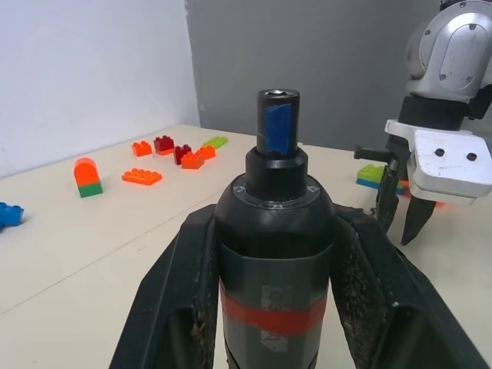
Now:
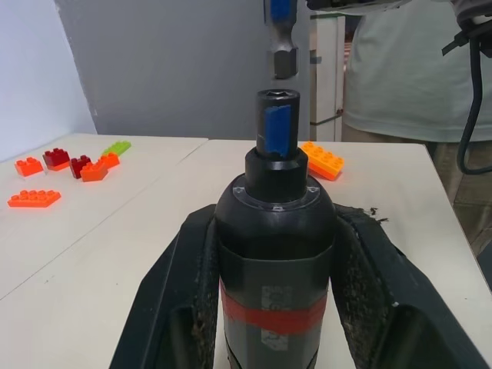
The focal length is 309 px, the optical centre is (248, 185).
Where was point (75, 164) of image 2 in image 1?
[178, 151]
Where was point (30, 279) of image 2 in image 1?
[128, 245]
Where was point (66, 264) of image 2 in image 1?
[158, 238]
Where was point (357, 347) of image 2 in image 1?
on the gripper
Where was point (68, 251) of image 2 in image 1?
[161, 228]
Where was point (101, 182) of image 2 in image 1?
[197, 171]
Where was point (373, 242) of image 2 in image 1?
on the gripper
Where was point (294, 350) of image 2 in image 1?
on the gripper
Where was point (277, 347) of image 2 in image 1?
on the gripper
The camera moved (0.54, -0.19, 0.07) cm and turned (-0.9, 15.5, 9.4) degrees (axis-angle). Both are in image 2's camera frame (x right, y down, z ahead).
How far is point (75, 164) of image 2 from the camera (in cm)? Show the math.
In image 1: (178, 151)
Lens distortion: small
Without the rotation = (178, 151) rotated by (0.9, -15.5, -9.4) degrees = (76, 163)
Parallax in x = 76 − 75 = 1 px, too small to triangulate
Depth by eye ≈ 55.7 cm
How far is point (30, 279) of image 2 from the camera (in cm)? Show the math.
In image 1: (128, 245)
Lens distortion: small
Without the rotation = (128, 245) rotated by (0.9, -15.5, -9.4) degrees = (32, 278)
Parallax in x = 32 − 30 = 2 px, too small to triangulate
Depth by eye ≈ 32.5 cm
